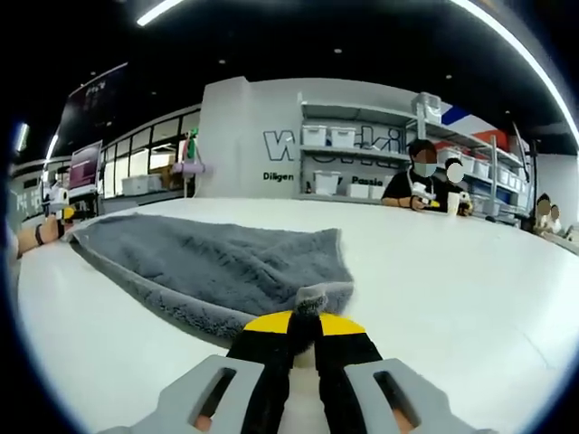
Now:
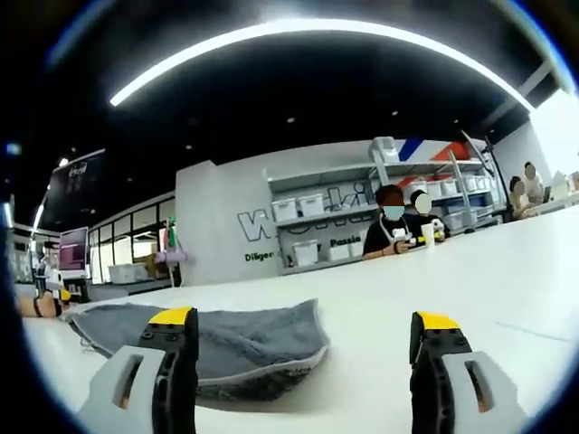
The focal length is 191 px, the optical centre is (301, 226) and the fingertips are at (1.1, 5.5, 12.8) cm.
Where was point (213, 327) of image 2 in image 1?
[222, 242]
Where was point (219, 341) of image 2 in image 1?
[227, 259]
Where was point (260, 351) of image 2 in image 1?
[275, 279]
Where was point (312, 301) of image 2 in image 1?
[335, 231]
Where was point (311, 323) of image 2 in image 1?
[333, 256]
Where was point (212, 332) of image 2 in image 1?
[220, 248]
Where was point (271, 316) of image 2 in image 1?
[289, 239]
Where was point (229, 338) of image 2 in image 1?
[239, 257]
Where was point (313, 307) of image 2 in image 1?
[336, 239]
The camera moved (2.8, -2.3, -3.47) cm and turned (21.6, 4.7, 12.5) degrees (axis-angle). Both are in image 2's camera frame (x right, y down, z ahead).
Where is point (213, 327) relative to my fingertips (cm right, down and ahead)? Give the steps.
Match in image 1: (222, 242)
Lens distortion: too large to triangulate
Estimated depth ≈ 27.2 cm
Right of the camera ≈ -15.4 cm
Down from the camera ≈ 17.7 cm
From the fingertips = (right, down, depth) - fingertips = (-15.4, 17.7, 27.2) - (1.1, 5.5, 12.8) = (-16.5, 12.2, 14.4) cm
Between the fingers? no
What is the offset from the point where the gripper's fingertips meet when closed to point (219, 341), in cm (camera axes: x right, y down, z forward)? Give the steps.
Match in image 1: (227, 259)
Lens distortion: too large to triangulate
Estimated depth ≈ 22.9 cm
Right of the camera ≈ -12.3 cm
Down from the camera ≈ 17.3 cm
From the fingertips = (right, down, depth) - fingertips = (-12.3, 17.3, 22.9) - (1.1, 5.5, 12.8) = (-13.4, 11.8, 10.1) cm
Between the fingers? no
